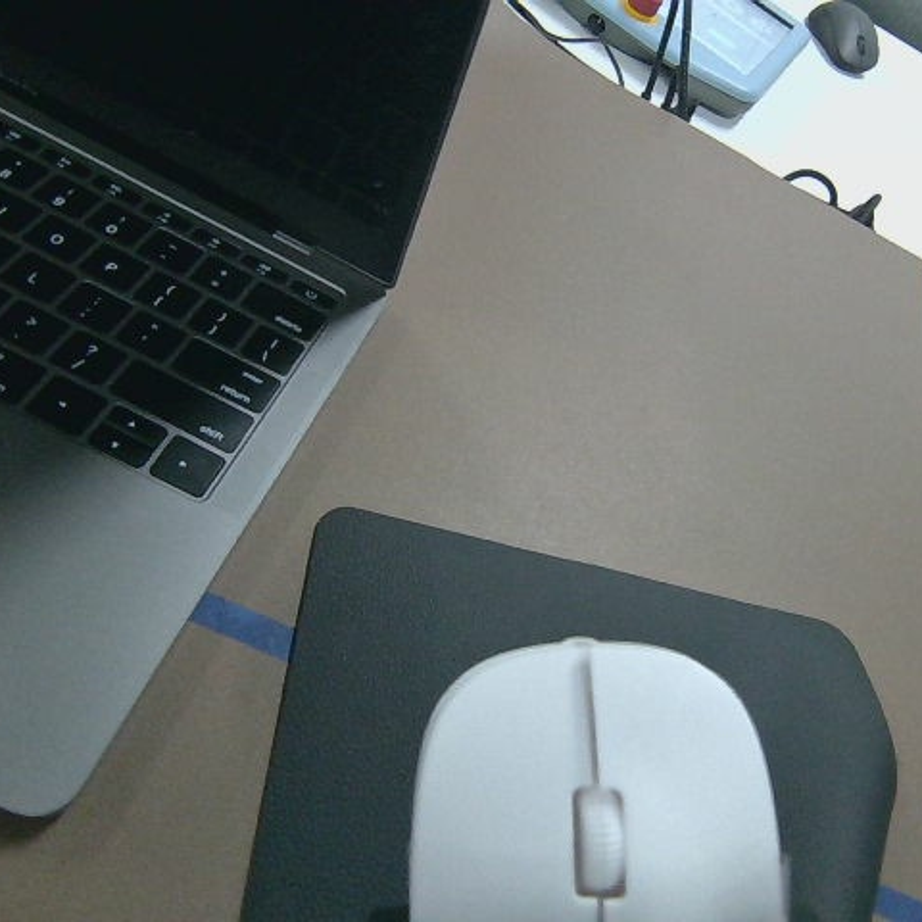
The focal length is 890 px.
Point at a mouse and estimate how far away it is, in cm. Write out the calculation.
Location: (594, 782)
Endpoints: (415, 779), (769, 779)
Span in pixels = 769 - 415 = 354 px
True span ≈ 5.1 cm
Distance from the camera = focal length · true span / span in pixels = 890 · 5.1 / 354 = 12.8 cm
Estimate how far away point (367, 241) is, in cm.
32.3
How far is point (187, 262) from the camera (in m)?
0.310
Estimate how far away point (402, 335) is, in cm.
34.2
